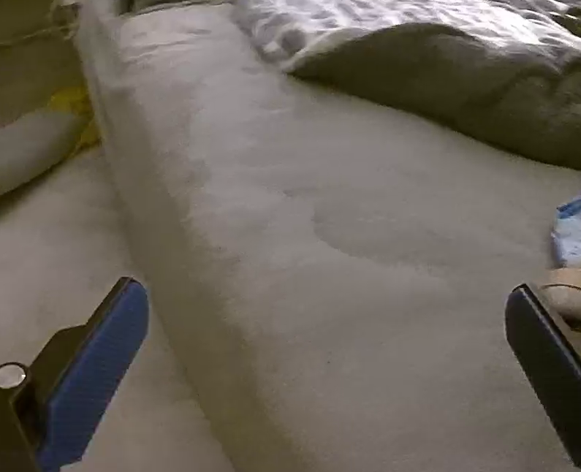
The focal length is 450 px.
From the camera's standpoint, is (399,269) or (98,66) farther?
(98,66)

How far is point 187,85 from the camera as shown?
0.59 meters

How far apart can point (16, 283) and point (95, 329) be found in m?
0.97

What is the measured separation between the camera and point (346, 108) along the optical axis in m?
0.52

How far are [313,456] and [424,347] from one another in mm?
100

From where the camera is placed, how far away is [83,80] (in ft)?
4.84

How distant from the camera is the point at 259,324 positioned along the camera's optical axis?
0.33 m

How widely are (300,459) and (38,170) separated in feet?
3.84

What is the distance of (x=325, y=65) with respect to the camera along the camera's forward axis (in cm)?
54.0

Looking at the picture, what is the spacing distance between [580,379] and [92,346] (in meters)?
0.10

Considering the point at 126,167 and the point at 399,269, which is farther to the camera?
the point at 126,167

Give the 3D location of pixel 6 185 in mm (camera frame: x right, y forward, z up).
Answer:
(-771, 1037, 100)

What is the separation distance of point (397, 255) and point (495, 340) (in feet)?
0.34

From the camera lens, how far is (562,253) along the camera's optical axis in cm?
30.5

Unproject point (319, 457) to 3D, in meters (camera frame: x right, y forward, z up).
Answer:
(0.015, 0.256, -0.139)

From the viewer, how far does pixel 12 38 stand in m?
1.27

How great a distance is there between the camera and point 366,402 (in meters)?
0.26

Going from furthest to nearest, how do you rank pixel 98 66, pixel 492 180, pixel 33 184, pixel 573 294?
1. pixel 33 184
2. pixel 98 66
3. pixel 492 180
4. pixel 573 294

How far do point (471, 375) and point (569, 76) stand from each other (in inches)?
15.92

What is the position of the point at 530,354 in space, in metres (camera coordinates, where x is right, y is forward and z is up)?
(0.059, 0.099, -0.032)

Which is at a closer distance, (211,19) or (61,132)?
(211,19)

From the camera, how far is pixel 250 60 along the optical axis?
649 mm

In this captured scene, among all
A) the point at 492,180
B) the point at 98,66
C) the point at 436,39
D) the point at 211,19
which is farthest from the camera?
the point at 98,66
